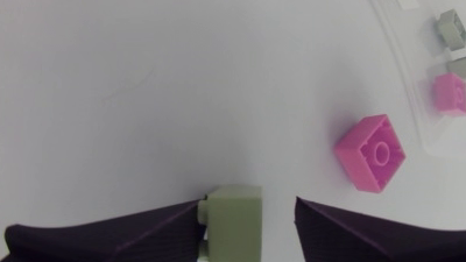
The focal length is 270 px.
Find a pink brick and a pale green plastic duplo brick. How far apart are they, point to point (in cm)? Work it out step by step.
Pink brick: pixel (371, 154), depth ≈ 13.2 cm
Pale green plastic duplo brick: pixel (231, 209), depth ≈ 8.7 cm
Offset in the image plane ≈ 7.1 cm
Depth offset = 13.2 - 8.7 = 4.5 cm
Total distance = √(offset in the image plane² + depth offset²) = √(7.1² + 4.5²) = 8.4 cm
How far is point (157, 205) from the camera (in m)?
0.108
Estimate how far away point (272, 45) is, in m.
0.133
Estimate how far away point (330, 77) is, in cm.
14.7
